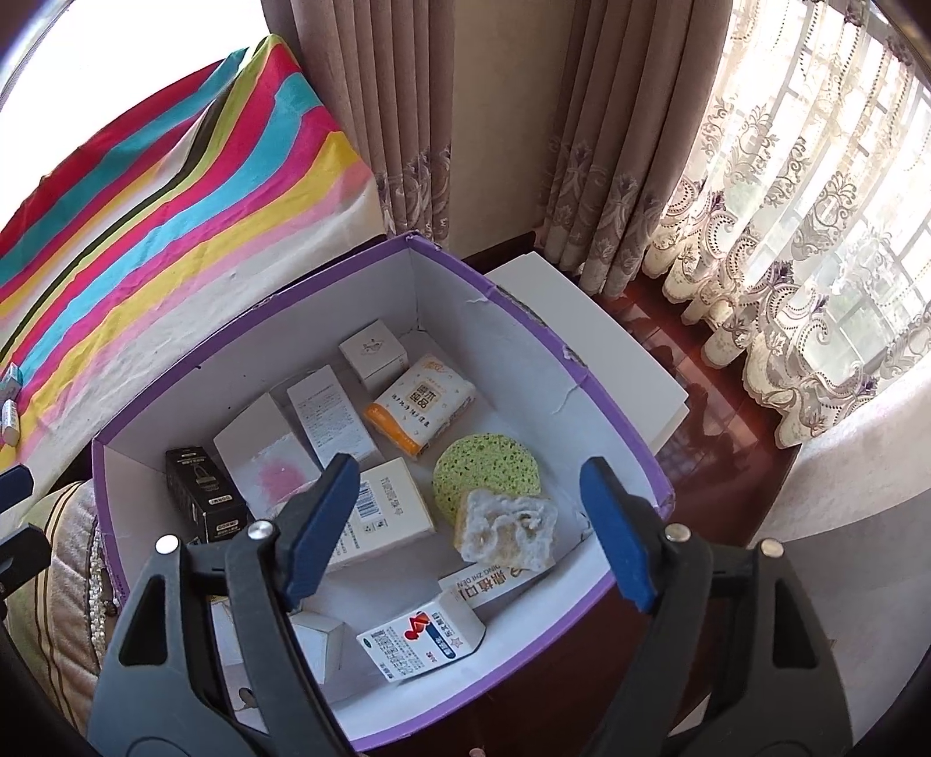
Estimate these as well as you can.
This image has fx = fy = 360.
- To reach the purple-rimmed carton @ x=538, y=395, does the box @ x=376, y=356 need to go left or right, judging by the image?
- Right.
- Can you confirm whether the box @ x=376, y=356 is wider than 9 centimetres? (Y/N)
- N.
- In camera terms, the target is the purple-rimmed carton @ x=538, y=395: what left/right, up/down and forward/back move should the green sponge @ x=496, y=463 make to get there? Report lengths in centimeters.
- Right: 2.6 centimetres / up: 5.2 centimetres / back: 2.3 centimetres.
